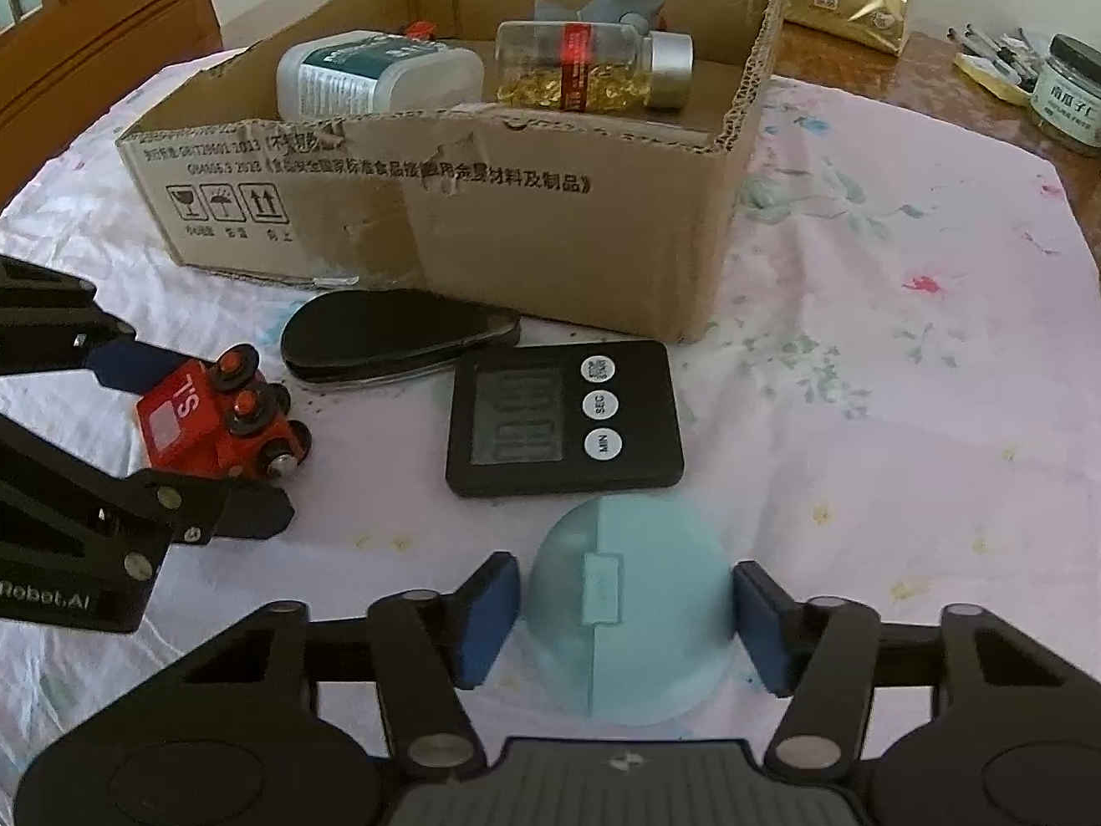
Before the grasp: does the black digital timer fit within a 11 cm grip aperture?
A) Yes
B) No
A)
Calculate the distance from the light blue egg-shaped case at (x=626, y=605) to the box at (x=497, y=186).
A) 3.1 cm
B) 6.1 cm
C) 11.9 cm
C)
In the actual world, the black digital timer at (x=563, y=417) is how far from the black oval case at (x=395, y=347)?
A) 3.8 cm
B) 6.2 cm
B)
